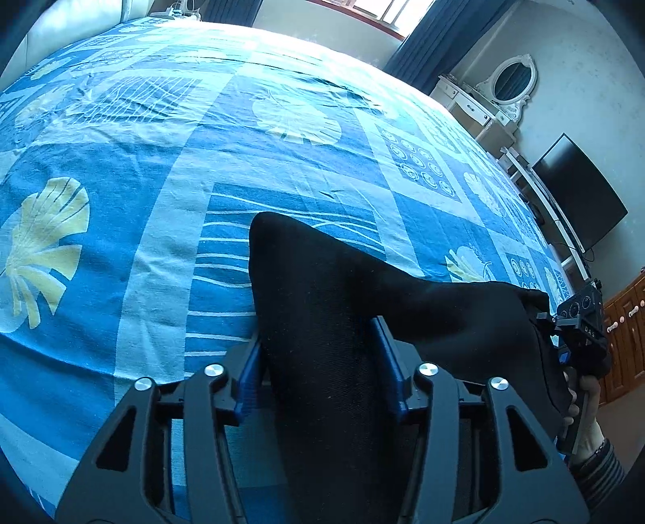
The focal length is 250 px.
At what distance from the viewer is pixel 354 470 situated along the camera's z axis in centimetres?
7.8

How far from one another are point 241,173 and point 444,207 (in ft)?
0.894

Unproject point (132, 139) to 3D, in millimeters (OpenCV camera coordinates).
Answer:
(-177, -113, 160)

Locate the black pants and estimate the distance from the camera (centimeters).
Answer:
(343, 306), 12.1 centimeters

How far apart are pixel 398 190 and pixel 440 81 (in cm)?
298.2

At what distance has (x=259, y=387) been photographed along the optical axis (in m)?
0.097

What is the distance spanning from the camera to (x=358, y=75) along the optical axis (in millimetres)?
648

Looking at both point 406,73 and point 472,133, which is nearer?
point 472,133

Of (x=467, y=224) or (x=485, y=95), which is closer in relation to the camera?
(x=467, y=224)

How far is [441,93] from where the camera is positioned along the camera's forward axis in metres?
2.100

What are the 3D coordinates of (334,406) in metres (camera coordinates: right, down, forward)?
(0.005, 0.063, 0.093)

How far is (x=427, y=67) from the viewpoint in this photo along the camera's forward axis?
6.591 feet

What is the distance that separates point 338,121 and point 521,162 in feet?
7.179

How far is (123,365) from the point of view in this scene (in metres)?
0.086

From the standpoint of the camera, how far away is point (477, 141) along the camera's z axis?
1732mm

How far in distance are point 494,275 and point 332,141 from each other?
0.282 meters

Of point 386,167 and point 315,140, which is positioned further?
point 386,167

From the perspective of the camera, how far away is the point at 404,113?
1.831 feet

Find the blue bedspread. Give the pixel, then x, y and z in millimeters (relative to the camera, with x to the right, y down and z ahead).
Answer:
(121, 169), at (-162, -73, 142)
